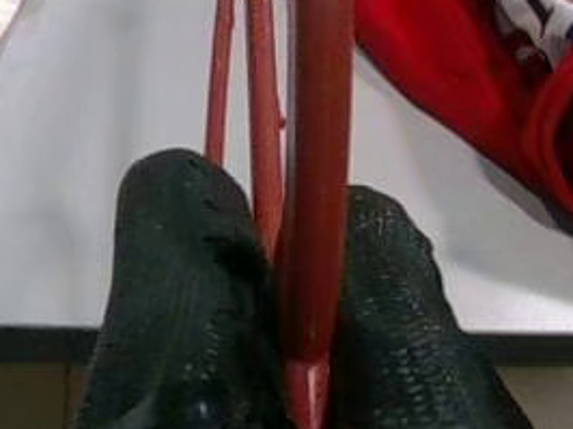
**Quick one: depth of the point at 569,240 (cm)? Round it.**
Approx. 30 centimeters.

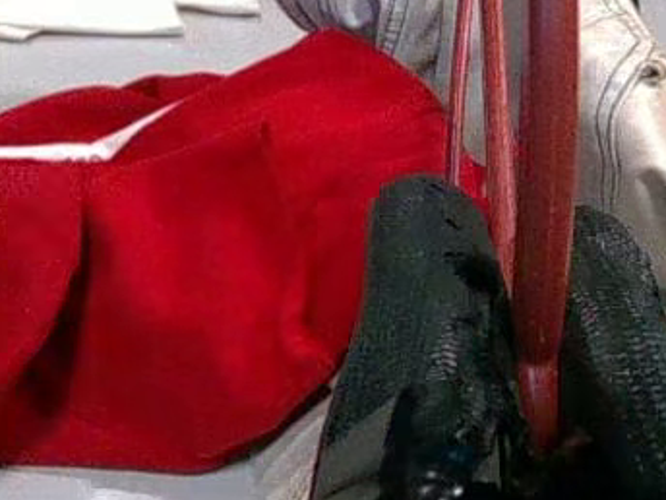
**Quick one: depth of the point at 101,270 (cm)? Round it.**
Approx. 27 centimeters.

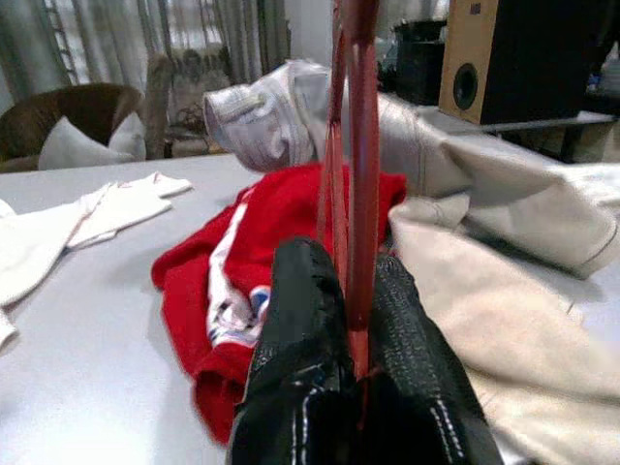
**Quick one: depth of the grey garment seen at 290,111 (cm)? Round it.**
Approx. 43 centimeters.

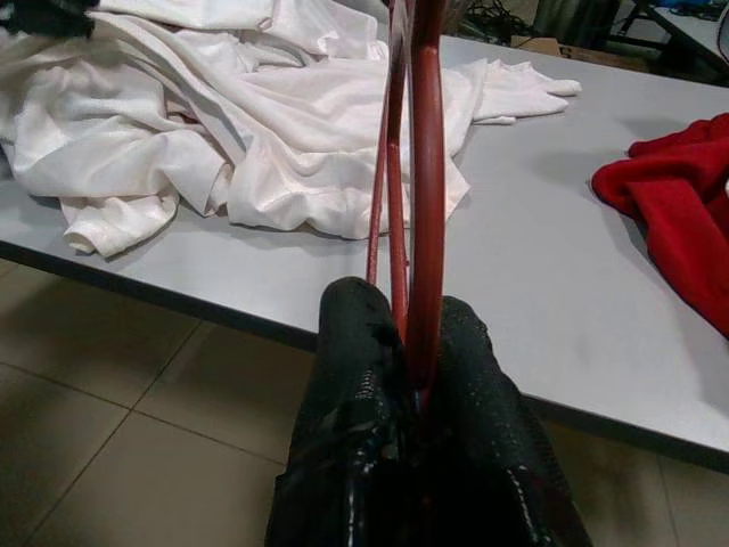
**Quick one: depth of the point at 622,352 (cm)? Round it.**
Approx. 26 centimeters.

